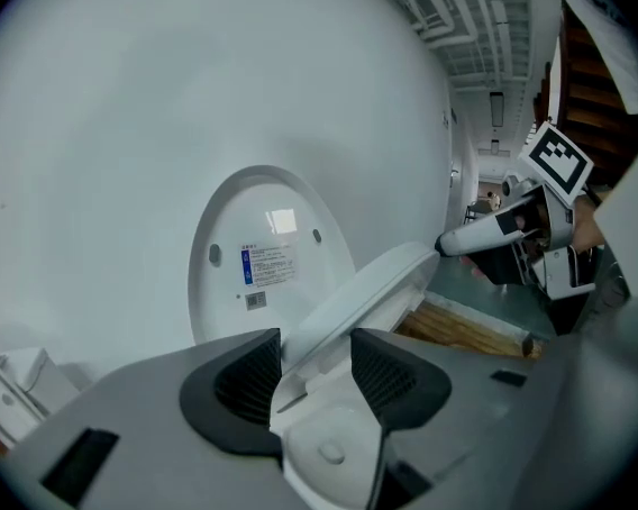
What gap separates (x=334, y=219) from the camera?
0.44m

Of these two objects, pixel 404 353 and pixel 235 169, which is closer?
pixel 404 353

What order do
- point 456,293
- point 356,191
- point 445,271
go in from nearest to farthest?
point 356,191 → point 456,293 → point 445,271

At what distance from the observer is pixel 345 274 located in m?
0.49

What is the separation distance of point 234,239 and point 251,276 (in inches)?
3.69

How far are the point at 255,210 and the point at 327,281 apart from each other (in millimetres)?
283

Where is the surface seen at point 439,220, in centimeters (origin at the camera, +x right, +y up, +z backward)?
(123.9, 34.0, -151.5)

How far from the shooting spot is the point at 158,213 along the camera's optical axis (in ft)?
0.92

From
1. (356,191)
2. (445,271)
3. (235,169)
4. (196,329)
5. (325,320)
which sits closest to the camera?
(325,320)

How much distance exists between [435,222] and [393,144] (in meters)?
1.05

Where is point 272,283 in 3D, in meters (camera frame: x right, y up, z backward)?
(-0.115, -0.072, -0.410)

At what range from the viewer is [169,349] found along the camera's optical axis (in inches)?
14.00

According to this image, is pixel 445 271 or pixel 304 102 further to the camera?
pixel 445 271

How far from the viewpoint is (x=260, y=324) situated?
0.39 metres

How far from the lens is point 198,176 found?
1.016 ft

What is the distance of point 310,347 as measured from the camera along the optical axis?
0.09 metres

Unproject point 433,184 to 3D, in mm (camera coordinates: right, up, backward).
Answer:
(945, 571, -1189)

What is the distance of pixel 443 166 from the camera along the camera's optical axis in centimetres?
130.1

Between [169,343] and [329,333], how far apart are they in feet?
1.76

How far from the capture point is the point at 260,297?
393 mm

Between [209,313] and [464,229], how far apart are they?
0.44 meters

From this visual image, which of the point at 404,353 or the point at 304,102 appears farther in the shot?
the point at 304,102

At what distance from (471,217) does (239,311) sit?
12.925 feet
